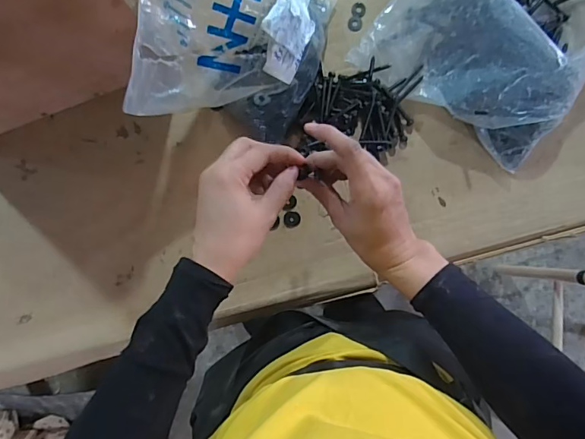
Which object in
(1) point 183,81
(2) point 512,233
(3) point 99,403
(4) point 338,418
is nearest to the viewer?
(4) point 338,418

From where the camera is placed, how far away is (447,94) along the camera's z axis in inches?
21.53

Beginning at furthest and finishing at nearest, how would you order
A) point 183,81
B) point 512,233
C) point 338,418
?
1. point 512,233
2. point 183,81
3. point 338,418

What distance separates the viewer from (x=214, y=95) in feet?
1.63

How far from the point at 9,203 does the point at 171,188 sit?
0.21m

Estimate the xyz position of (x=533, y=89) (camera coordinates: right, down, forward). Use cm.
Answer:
(28.1, -15.2, 51.4)

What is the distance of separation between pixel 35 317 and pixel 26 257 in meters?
0.08

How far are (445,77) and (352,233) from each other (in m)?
0.27

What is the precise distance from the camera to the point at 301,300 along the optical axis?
1.837 feet

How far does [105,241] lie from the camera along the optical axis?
1.874 feet

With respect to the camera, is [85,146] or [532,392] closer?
[532,392]

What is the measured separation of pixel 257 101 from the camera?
541 mm

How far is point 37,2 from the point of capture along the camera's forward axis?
0.39m

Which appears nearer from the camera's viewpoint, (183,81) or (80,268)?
(183,81)

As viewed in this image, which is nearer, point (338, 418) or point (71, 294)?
point (338, 418)

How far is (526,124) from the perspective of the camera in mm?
527

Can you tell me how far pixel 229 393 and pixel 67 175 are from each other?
363 mm

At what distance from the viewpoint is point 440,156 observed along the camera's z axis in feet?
1.88

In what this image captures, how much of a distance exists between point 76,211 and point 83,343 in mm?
171

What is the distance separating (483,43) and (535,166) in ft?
0.56

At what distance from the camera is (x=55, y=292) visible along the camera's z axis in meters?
0.57

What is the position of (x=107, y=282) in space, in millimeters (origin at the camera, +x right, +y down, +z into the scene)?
(-237, 81, 566)

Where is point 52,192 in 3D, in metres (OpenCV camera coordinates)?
(-0.316, -0.036, 0.581)
